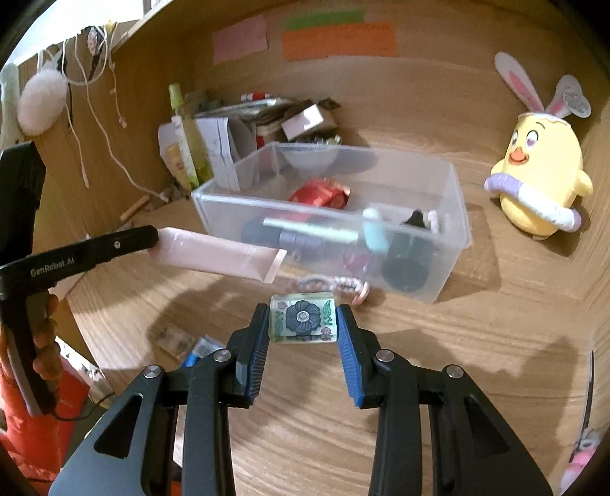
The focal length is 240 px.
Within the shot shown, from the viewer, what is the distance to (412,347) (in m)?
0.156

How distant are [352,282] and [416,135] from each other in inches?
12.06

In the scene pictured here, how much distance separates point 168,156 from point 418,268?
45.0 cm

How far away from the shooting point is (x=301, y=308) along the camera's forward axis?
0.389 ft

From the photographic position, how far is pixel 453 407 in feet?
0.155

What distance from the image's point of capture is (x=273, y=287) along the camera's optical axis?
0.222 metres

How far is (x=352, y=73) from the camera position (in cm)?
30.9

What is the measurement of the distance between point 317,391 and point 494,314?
0.564 ft

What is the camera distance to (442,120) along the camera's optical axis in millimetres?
293

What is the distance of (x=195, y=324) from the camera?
198 millimetres

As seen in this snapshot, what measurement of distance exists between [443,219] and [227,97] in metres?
0.500

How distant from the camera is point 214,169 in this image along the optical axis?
0.390m

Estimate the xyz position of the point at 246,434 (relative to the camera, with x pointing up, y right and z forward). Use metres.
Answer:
(-0.123, -0.036, 0.122)

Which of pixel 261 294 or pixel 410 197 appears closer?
pixel 261 294

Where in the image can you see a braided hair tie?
[339,284]

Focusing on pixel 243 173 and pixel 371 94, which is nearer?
pixel 243 173

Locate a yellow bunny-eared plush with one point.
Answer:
[540, 179]

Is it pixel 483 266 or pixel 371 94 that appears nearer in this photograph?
pixel 483 266

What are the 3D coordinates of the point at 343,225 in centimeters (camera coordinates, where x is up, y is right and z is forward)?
(2.1, 3.1, 17.0)

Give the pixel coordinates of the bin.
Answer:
[454, 214]

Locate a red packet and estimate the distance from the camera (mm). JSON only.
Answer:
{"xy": [320, 193], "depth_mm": 287}

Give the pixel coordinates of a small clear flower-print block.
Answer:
[304, 322]
